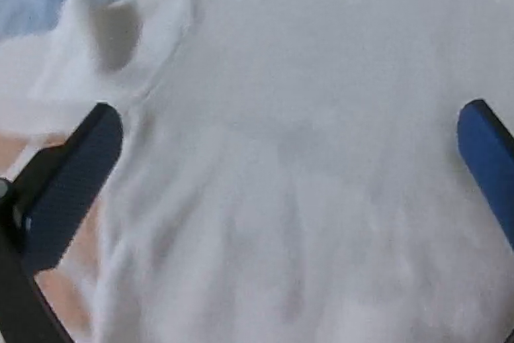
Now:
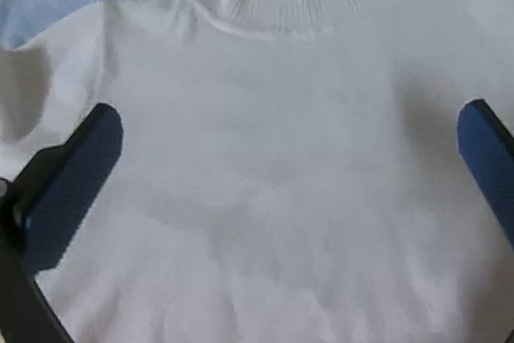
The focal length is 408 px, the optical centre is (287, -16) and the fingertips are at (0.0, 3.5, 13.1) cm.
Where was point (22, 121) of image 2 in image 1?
[116, 59]
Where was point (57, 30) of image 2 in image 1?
out of view
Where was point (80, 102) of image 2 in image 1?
[168, 46]
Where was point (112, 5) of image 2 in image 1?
out of view
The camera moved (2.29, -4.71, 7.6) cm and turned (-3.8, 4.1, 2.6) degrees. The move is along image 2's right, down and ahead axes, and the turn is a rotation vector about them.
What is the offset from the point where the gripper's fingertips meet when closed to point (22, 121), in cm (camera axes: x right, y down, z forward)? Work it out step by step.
Match in image 1: (116, 59)
Lens distortion: too large to triangulate
Depth by eye ≈ 22.3 cm
Right of the camera ≈ -18.0 cm
Down from the camera ≈ 9.3 cm
From the fingertips = (right, down, depth) − fingertips = (-18.0, 9.3, 22.3) − (0.0, 3.5, 13.1) = (-18.0, 5.8, 9.2) cm
Is that point where the fingertips would close? no
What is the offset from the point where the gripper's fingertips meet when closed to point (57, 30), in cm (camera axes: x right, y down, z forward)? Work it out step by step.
Match in image 1: out of view, so can't triangulate
Depth by eye ≈ 28.0 cm
Right of the camera ≈ -17.9 cm
Down from the camera ≈ 3.5 cm
From the fingertips = (right, down, depth) − fingertips = (-17.9, 3.5, 28.0) − (0.0, 3.5, 13.1) = (-17.9, 0.0, 14.9) cm
Is that point where the fingertips would close? no
